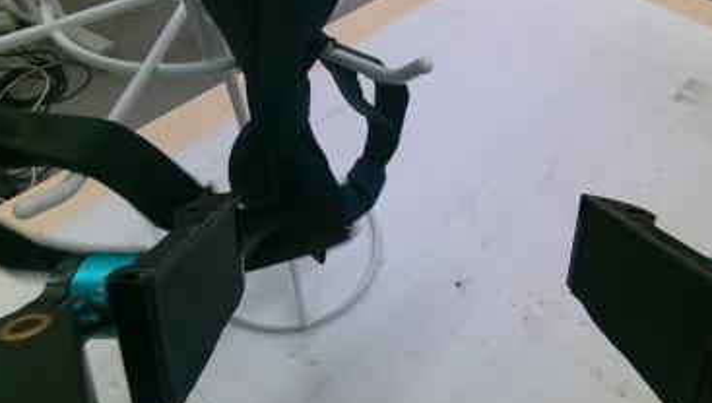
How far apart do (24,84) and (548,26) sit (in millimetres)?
1518

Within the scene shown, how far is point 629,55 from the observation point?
1.510 ft

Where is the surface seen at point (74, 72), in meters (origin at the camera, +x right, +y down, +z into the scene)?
(-0.918, -0.422, 1.379)

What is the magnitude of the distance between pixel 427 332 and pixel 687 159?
0.984 ft

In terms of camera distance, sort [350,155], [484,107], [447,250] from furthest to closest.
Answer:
1. [484,107]
2. [350,155]
3. [447,250]

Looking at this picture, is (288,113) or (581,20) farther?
(581,20)

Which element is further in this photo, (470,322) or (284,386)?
(470,322)

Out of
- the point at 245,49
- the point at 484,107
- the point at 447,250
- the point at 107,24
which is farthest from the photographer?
the point at 107,24

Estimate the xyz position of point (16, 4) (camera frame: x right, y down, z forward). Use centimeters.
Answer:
(-114.6, -66.6, 143.0)

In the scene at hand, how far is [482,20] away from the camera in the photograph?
0.488 meters

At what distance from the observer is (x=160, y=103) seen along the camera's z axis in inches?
53.13

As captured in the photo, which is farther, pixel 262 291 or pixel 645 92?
pixel 645 92

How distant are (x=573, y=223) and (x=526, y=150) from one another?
0.080 m

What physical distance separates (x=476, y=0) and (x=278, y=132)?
18.18 inches

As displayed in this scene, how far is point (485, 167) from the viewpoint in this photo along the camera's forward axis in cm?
36.4

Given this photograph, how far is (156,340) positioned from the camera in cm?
6.5

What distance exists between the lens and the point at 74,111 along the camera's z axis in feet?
4.202

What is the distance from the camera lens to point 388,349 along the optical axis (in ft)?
0.908

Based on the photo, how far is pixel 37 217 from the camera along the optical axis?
33.0cm

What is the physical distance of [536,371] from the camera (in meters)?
0.271

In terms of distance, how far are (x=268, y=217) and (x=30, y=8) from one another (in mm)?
1787

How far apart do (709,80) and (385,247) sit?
41.1cm

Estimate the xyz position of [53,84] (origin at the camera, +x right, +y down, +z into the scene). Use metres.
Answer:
(-0.952, -0.370, 1.331)
